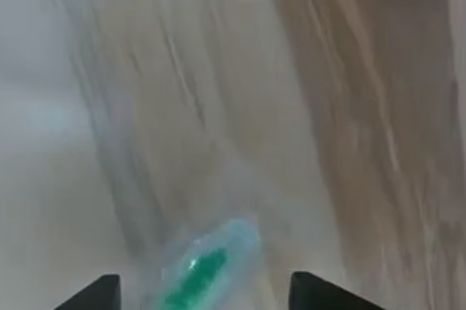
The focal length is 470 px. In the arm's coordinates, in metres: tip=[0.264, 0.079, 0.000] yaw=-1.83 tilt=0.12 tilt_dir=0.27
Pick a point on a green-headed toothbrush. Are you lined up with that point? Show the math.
Green-headed toothbrush: pixel (194, 280)
Where the gripper would land: (210, 269)
Gap right in the image ≈ -0.004 m
Gap up in the image ≈ -0.003 m
Image right, in the arm's axes = (cos(yaw), sin(yaw)) = (cos(-1.83), sin(-1.83)) = (-0.256, -0.967)
Image up, in the arm's axes = (-sin(yaw), cos(yaw)) = (0.967, -0.256)
Move = gap right × image right + gap up × image up = -0.004 × (-0.256, -0.967) + (-0.003) × (0.967, -0.256) = (-0.002, 0.005) m
Target = tip + move = (0.264, 0.079) + (-0.002, 0.005) = (0.262, 0.084) m
Length of the move = √((-0.002)² + 0.005²) = 0.005 m
Lined up (within 0.02 m)? 0.005 < 0.02, so yes
